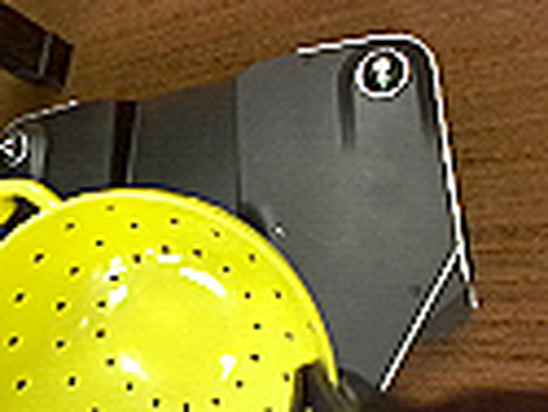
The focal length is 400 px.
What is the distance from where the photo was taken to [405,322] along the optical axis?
380 mm

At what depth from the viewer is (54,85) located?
0.909m

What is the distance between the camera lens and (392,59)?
430 millimetres

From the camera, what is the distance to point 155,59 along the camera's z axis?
733 mm

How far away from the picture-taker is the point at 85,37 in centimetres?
84.4

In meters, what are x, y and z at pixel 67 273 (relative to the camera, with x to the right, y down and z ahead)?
(-0.075, 0.025, 0.141)

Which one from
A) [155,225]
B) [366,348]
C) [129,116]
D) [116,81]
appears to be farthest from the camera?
[116,81]

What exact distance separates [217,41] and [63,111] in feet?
0.892

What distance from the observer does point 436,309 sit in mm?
388

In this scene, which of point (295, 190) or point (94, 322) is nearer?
point (94, 322)

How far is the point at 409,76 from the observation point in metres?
0.428

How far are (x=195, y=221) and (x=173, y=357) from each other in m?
0.053

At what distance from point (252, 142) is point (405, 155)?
175 millimetres

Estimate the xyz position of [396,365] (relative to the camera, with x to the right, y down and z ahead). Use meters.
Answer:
(0.113, 0.148, 0.370)

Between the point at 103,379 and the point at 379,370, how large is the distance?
0.295 meters

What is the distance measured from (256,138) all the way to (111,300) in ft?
1.144

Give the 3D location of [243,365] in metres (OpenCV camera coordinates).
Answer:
(-0.011, 0.059, 0.144)

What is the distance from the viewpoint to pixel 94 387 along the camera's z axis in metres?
0.145

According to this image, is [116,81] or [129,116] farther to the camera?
[116,81]

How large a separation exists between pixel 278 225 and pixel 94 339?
30.7cm

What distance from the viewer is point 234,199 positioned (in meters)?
0.497

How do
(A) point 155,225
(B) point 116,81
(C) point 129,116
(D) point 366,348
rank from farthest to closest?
(B) point 116,81 → (C) point 129,116 → (D) point 366,348 → (A) point 155,225

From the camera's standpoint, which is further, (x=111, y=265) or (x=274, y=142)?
(x=274, y=142)
